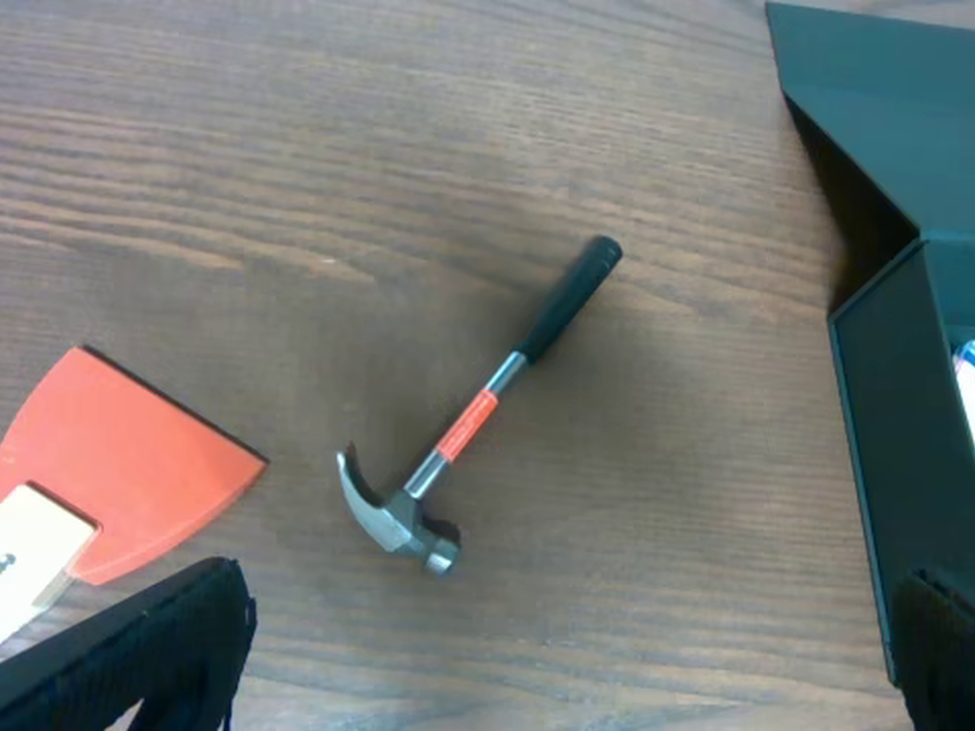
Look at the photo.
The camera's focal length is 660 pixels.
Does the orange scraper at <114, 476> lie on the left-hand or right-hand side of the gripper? left
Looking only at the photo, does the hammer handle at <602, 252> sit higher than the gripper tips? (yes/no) yes
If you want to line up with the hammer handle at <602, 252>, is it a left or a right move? right
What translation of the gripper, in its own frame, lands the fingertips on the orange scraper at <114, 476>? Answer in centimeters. left: 18 / down: 8 / forward: 14
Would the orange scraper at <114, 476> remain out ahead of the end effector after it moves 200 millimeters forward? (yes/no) no
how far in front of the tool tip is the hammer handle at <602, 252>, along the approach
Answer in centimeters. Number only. 26
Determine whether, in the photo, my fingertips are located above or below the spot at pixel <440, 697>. above
